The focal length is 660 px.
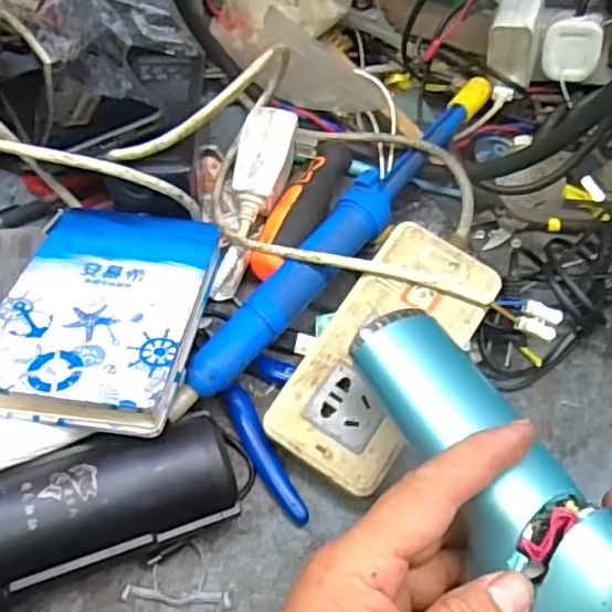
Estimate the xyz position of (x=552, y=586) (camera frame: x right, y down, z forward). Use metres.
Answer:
(0.088, 0.100, 0.234)

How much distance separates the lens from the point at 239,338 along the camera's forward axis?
0.353 metres

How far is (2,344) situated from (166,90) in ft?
0.686

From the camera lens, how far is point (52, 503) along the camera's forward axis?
0.959 ft

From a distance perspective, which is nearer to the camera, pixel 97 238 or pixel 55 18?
pixel 97 238

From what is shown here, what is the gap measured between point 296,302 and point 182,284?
6.4 cm

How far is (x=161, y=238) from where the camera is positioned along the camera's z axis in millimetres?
388

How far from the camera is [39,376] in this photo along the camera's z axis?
304 millimetres

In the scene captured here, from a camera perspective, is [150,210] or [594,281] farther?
[594,281]

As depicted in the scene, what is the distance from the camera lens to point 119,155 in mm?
364

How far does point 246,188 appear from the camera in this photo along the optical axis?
0.413m

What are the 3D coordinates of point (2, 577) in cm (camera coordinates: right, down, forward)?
(-13.3, 11.9, 28.8)

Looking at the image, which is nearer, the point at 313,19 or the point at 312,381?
the point at 312,381

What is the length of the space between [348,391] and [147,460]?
108 millimetres

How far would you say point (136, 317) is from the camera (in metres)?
0.335

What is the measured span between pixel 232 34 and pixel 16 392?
1.010 feet

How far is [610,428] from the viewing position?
1.302 ft

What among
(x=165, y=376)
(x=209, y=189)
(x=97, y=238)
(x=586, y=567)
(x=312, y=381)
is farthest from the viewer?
(x=209, y=189)

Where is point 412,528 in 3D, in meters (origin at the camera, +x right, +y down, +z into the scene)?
(0.037, 0.077, 0.228)

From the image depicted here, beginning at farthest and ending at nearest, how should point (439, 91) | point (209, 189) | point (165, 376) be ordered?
point (439, 91) > point (209, 189) > point (165, 376)

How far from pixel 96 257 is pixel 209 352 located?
0.286ft

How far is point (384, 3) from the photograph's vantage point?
0.553m

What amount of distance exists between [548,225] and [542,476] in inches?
10.22
